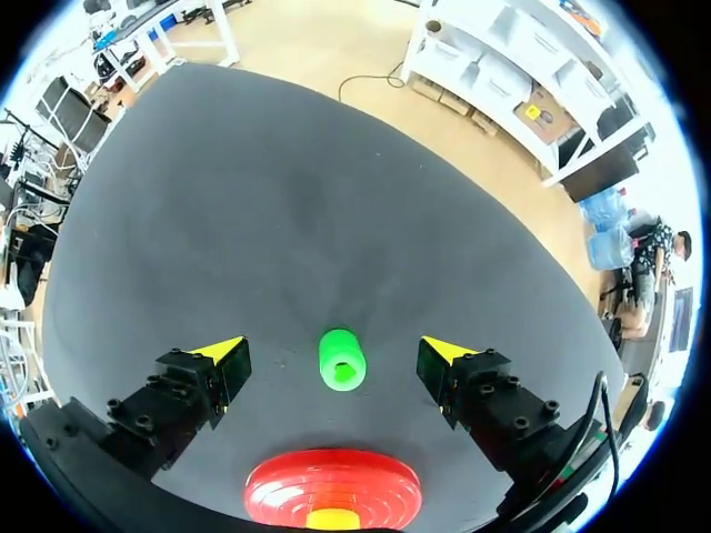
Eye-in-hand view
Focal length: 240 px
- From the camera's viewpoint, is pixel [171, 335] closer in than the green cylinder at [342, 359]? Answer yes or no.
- no
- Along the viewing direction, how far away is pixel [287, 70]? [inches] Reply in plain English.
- The z-distance from the camera to pixel [287, 70] is 41.9 inches.
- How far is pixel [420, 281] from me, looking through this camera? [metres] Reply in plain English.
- Relative to the camera, pixel [420, 281] sits at a depth of 0.165 metres.
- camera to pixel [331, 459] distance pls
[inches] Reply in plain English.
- Pixel [331, 459] has a depth from the camera of 5.3 inches.
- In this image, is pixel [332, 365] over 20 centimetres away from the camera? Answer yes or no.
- no
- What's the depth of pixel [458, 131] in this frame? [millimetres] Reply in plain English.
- Pixel [458, 131] has a depth from the camera of 1013 millimetres.
